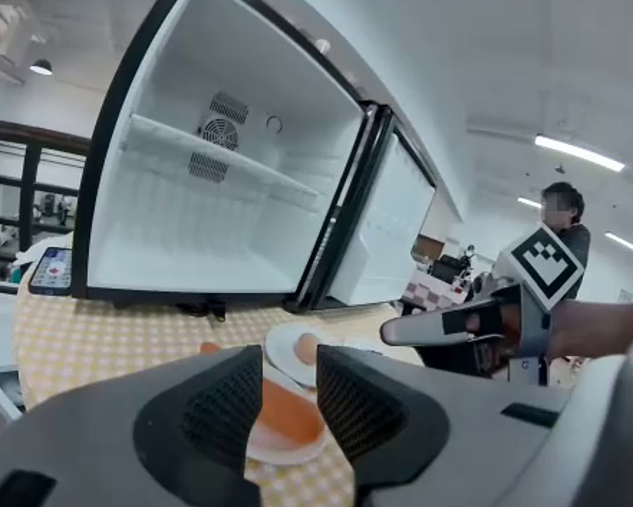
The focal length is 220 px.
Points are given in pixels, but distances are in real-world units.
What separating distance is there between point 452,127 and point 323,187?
3.564 meters

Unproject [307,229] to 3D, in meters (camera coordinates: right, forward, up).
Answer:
(-0.018, 0.465, 0.053)

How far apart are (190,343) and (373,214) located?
1.449 feet

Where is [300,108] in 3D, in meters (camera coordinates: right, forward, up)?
(-0.030, 0.446, 0.340)

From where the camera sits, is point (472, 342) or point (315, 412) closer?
point (472, 342)

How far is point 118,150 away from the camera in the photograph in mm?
170

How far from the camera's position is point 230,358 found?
9.2 cm

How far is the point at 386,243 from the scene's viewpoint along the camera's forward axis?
0.593 meters

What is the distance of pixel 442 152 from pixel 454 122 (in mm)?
599

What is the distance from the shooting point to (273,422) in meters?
0.201

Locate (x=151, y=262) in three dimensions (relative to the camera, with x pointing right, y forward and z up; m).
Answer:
(-0.273, 0.301, -0.018)

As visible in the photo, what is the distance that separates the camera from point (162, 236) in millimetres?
406

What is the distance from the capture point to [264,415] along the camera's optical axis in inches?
8.00

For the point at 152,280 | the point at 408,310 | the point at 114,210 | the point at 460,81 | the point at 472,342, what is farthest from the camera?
the point at 460,81

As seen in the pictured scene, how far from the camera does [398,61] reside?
4.948 ft

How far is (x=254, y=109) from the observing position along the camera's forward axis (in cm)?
44.1

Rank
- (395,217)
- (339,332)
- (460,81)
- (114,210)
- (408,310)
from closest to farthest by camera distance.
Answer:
(114,210) < (339,332) < (395,217) < (408,310) < (460,81)

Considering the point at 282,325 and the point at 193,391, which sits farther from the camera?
the point at 282,325

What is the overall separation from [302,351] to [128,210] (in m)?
0.431

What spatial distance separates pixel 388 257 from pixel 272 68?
1.812 ft

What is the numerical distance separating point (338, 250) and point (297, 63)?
0.355m

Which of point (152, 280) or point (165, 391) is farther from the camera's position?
point (152, 280)

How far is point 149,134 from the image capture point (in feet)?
1.022
